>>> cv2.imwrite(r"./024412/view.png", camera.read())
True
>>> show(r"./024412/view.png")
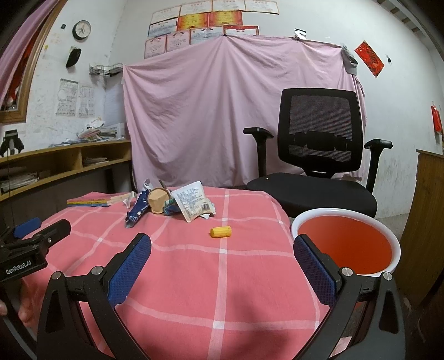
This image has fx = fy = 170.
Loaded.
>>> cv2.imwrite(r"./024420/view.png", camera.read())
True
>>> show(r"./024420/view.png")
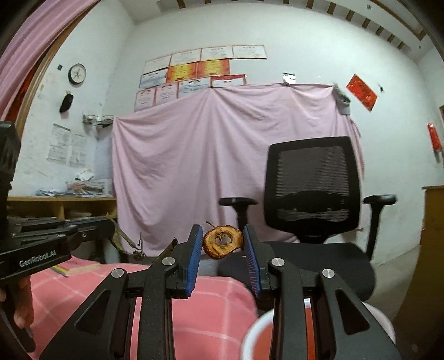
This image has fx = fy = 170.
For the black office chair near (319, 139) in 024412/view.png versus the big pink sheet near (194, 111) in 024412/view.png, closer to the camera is the black office chair.
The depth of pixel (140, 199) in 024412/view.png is 33.8 centimetres.
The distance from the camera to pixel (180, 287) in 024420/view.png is 6.5 centimetres.
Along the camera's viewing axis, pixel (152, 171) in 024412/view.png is 119.5 centimetres out.
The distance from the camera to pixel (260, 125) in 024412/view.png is 105.9 centimetres.
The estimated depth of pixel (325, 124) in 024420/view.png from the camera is 100.9 centimetres.
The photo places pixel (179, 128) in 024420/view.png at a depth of 112.8 centimetres.
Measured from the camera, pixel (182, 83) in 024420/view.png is 118.1 centimetres away.
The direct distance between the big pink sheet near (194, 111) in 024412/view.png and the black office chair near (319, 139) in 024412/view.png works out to 81.5 centimetres.
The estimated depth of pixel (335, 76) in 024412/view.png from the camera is 89.7 centimetres.
